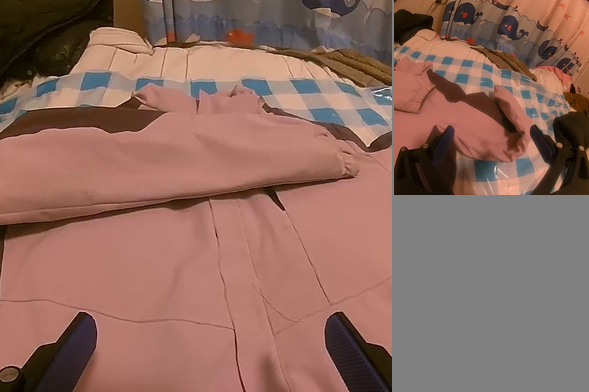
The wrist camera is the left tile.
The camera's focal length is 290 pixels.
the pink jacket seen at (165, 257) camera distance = 20 centimeters
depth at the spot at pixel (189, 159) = 27 centimeters
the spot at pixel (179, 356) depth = 14 centimeters
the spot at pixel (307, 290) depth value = 18 centimeters
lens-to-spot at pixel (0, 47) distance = 50 centimeters
